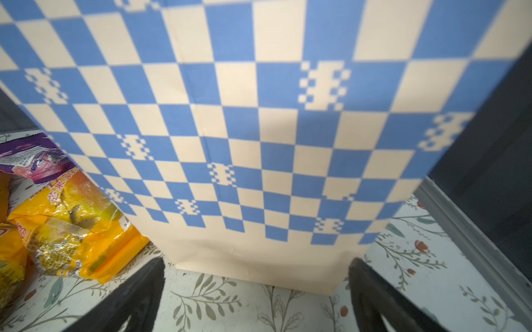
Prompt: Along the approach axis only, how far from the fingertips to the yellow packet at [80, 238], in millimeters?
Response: 80 mm

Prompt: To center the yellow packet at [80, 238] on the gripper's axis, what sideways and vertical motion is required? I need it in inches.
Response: 7.2 in left / 2.6 in down

